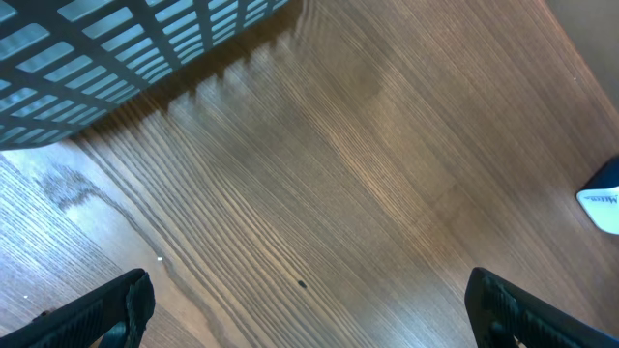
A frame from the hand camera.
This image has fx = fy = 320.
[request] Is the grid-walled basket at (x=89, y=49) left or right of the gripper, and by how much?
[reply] left 12.7 centimetres
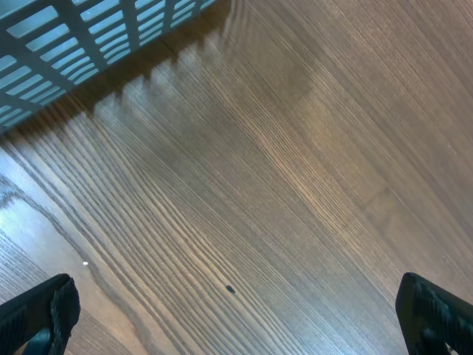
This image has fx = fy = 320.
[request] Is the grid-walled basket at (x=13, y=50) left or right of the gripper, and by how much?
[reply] left 12.7 centimetres
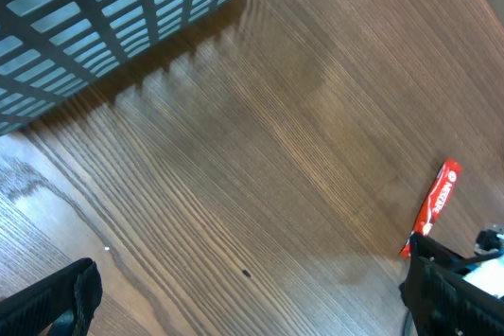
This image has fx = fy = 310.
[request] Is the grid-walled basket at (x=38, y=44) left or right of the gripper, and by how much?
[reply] left 12.7 centimetres
